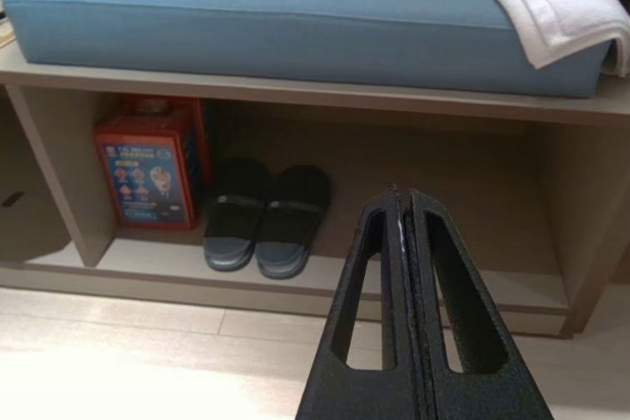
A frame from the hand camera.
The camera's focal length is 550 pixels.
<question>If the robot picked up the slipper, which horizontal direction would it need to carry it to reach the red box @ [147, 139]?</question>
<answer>Left</answer>
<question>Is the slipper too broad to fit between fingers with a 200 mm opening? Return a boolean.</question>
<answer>False</answer>
